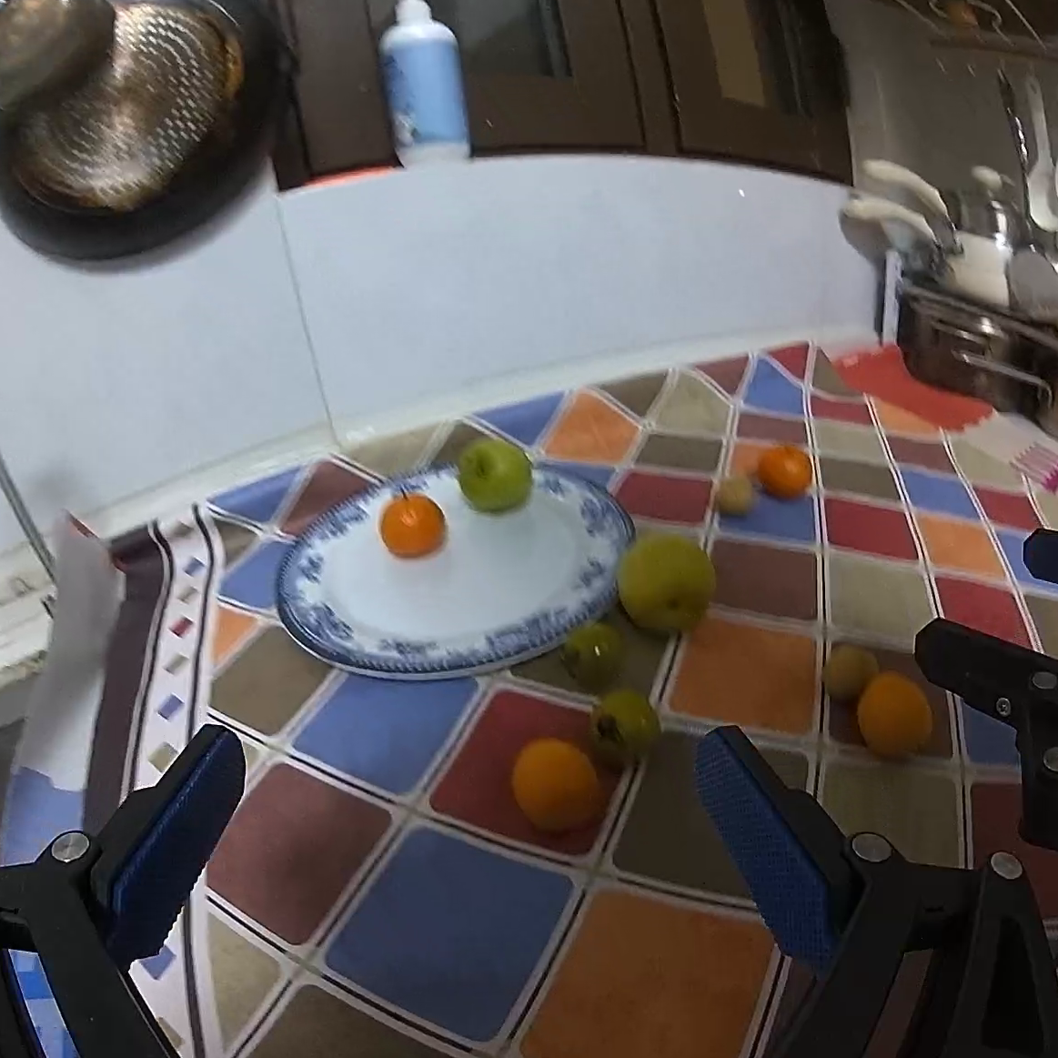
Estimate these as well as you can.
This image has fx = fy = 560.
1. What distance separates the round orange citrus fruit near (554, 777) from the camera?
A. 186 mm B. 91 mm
A. 186 mm
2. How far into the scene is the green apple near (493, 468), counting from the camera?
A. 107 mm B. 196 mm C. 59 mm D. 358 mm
D. 358 mm
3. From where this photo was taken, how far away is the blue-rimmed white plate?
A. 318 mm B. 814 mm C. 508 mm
A. 318 mm
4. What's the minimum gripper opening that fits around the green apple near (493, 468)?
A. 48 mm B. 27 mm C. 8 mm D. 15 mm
A. 48 mm
